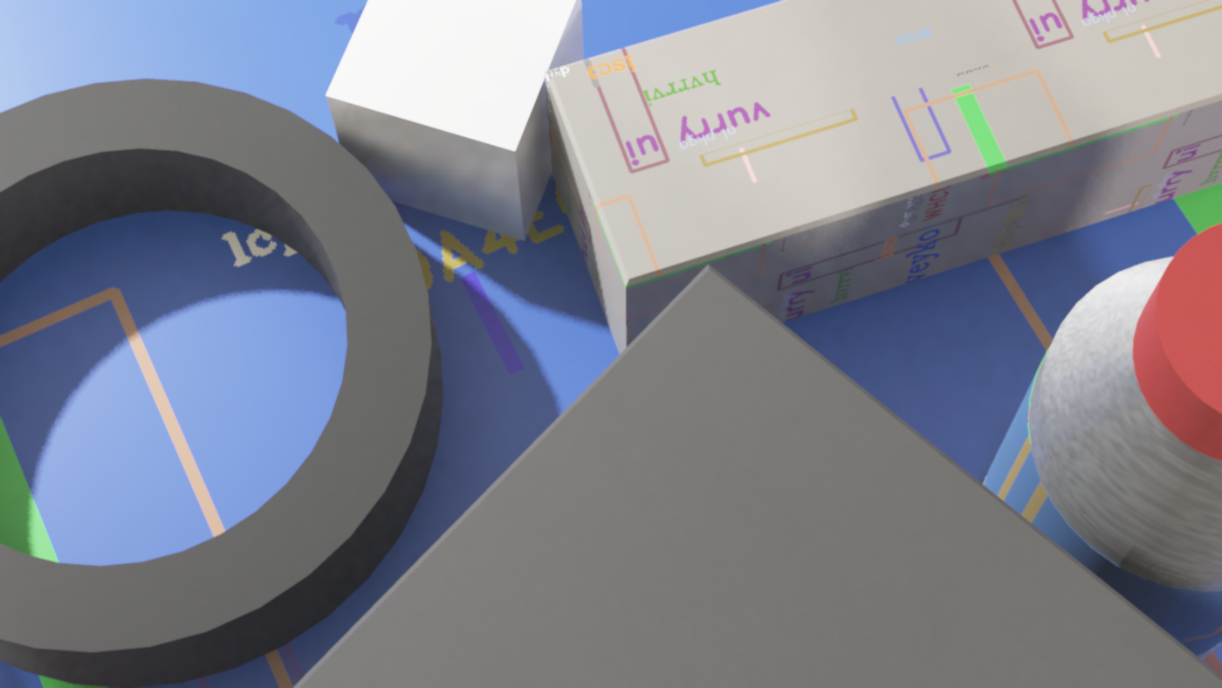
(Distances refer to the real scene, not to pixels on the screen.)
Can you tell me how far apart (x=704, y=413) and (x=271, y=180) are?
0.118 m

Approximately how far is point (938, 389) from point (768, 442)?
0.104m

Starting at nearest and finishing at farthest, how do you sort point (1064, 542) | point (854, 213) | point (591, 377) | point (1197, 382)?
point (1197, 382) < point (1064, 542) < point (854, 213) < point (591, 377)

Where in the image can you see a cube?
(456, 103)

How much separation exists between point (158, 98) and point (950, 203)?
140mm

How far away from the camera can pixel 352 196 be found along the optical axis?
34.8 cm

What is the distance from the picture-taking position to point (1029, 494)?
29.7 centimetres

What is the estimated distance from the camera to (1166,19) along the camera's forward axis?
1.129 feet

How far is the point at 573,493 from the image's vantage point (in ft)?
0.852

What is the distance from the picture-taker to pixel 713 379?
266mm

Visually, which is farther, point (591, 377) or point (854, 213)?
point (591, 377)

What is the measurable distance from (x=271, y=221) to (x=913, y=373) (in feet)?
0.391

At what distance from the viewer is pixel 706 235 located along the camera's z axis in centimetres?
32.9

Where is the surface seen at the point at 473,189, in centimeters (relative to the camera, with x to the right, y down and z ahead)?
(-2.5, -2.8, 35.9)

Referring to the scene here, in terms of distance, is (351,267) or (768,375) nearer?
(768,375)

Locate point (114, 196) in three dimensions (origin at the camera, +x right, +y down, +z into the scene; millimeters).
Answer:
(-91, -27, 367)

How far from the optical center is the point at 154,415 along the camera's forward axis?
1.175 ft

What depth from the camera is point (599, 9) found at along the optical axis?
0.391m
